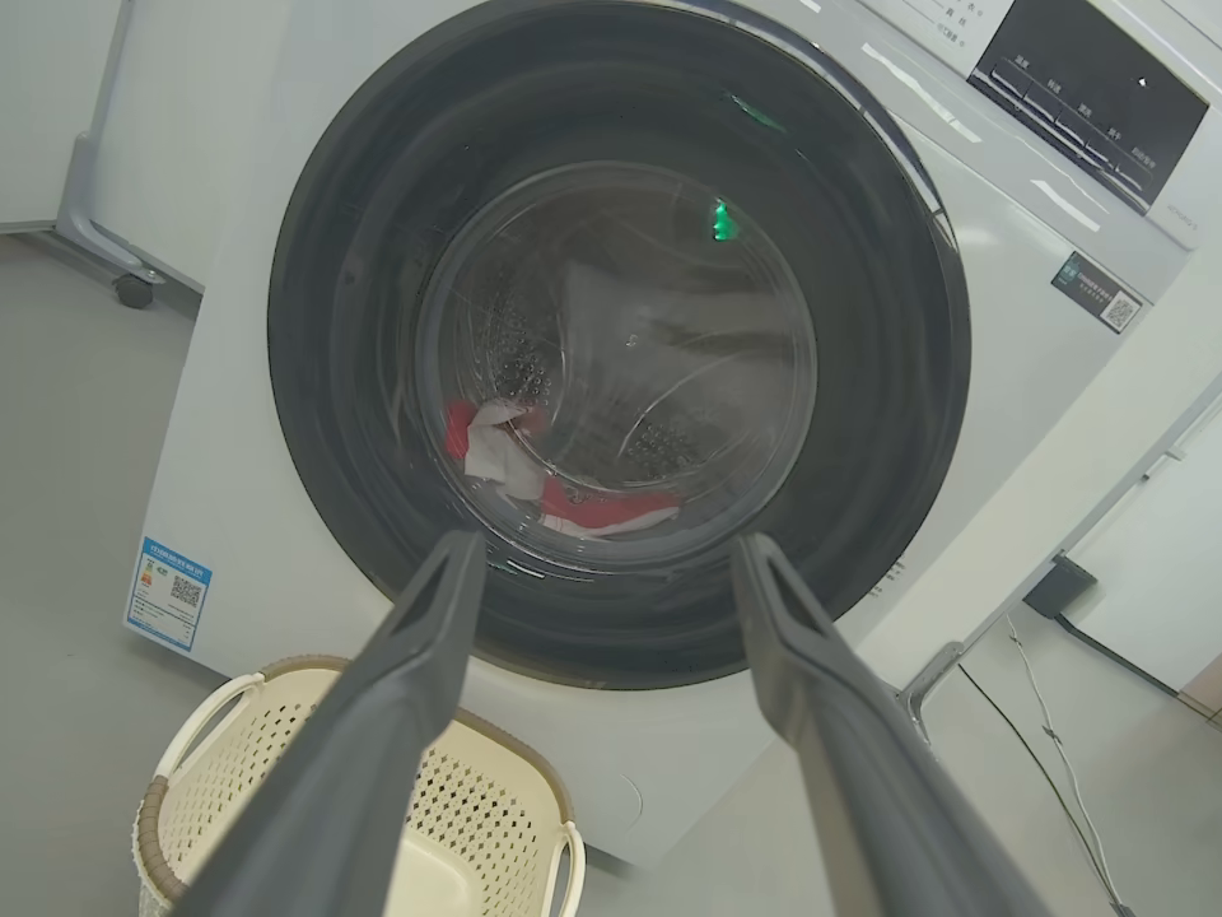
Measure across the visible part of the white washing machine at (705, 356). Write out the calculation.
True span ≈ 56.8 cm
Endpoints: (253, 146), (994, 490)
Span in pixels = √((994 − 253)² + (490 − 146)²) = 817 px
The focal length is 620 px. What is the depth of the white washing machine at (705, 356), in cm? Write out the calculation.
Depth = focal length × true span ÷ span in pixels = 620 × 56.8 ÷ 817 = 43.1 cm
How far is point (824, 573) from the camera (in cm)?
44.7
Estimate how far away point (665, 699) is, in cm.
54.6
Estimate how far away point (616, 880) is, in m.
0.646
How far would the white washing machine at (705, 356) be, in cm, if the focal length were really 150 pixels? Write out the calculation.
Depth = focal length × true span ÷ span in pixels = 150 × 56.8 ÷ 817 = 10.4 cm
